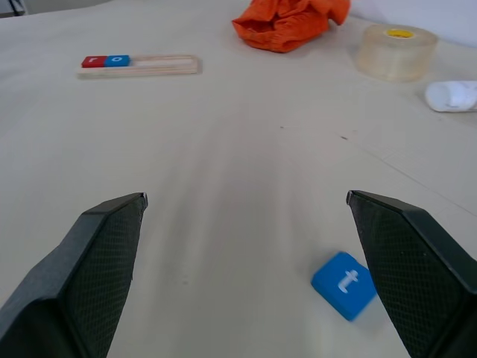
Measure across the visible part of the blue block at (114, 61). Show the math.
True size ≈ 3.3 cm
Edges: (105, 61), (130, 61)
Size in the image = 130 − 105 = 25 px
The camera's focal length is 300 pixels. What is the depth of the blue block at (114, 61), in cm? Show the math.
Depth = focal length × true size / size in the image = 300 × 3.3 / 25 = 39.6 cm
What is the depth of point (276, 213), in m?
0.218
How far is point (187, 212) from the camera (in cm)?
21.7
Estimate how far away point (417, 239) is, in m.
0.066
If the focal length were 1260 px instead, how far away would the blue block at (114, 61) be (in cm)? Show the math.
Depth = focal length × true size / size in the image = 1260 × 3.3 / 25 = 166.3 cm
